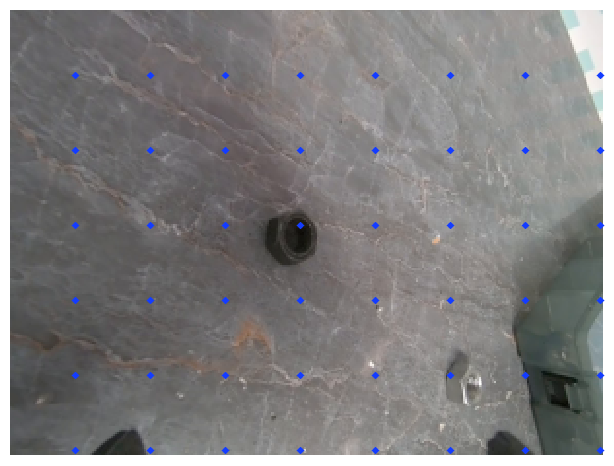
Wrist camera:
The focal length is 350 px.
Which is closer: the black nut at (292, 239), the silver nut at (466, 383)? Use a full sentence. Of the black nut at (292, 239) and the silver nut at (466, 383), the one in front from the camera's view is the black nut.
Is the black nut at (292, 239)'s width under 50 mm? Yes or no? Yes
